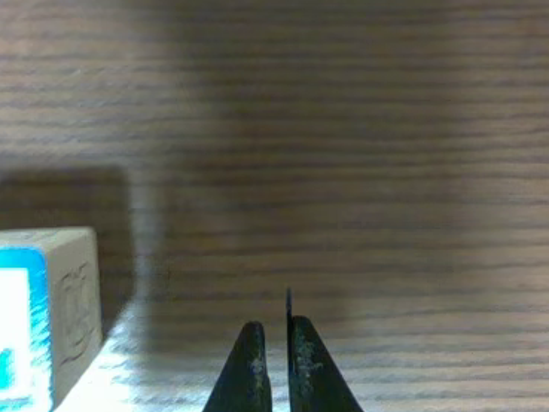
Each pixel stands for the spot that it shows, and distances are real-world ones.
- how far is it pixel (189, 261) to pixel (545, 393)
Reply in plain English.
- Close to 9.3 cm.
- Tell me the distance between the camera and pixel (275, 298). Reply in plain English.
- That's 11.4 cm.
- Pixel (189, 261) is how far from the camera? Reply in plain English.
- It's 11.2 cm away.
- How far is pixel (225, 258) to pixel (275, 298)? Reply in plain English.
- Somewhere around 1.5 cm.
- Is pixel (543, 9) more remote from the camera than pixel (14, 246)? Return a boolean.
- True
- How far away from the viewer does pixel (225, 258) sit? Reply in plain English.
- Maybe 11.3 cm.
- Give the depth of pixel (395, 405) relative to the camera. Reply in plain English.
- 11.8 cm or so.
